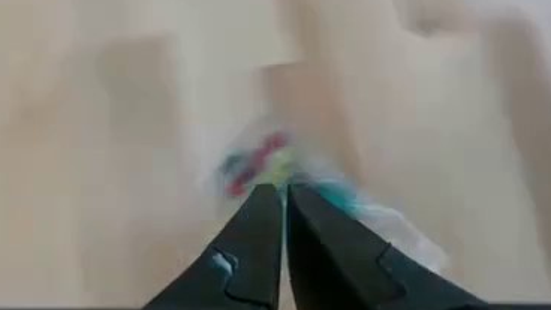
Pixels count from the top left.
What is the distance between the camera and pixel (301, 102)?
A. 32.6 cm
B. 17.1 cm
B
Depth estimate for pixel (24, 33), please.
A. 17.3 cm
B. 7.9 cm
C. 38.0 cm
A
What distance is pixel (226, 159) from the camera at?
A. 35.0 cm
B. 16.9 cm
B
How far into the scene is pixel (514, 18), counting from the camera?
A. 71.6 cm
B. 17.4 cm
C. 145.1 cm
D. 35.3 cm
B
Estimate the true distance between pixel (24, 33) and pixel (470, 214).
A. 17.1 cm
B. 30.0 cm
A
